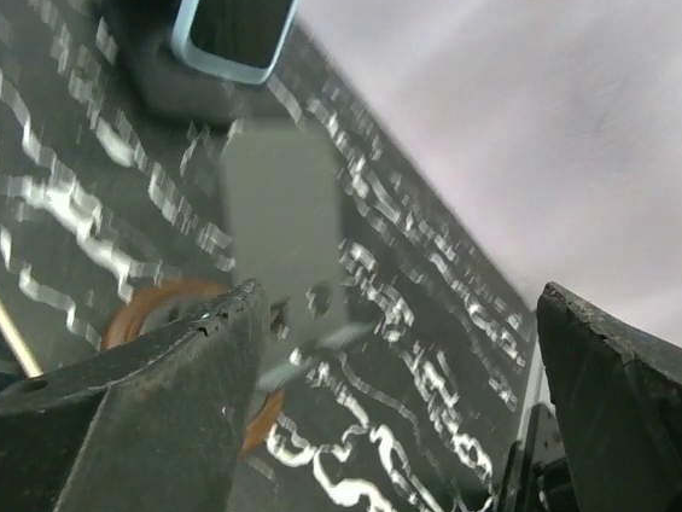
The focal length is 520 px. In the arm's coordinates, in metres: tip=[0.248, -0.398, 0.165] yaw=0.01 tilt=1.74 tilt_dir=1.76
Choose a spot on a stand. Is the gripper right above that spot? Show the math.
Stand: pixel (187, 96)
Going straight down, the gripper lands at: (144, 481)
Offset right in the image ≈ -0.083 m (as if seen from straight overhead; perspective puts the point's pixel right of the landing spot)
Offset up in the image ≈ 0.237 m
Image right, in the arm's axes = (cos(yaw), sin(yaw)) = (cos(0.01), sin(0.01)) = (1.000, 0.010)
Image up, in the arm's axes = (-sin(yaw), cos(yaw)) = (-0.010, 1.000)
Move = offset right × image right + offset up × image up = -0.083 × (1.000, 0.010) + 0.237 × (-0.010, 1.000) = (-0.085, 0.236) m
New position = tip + move = (0.248, -0.398) + (-0.085, 0.236) = (0.163, -0.162) m
Distance to move = √((-0.085)² + 0.236²) = 0.251 m
Lined up (within 0.02 m)? 0.251 ≥ 0.02, so no
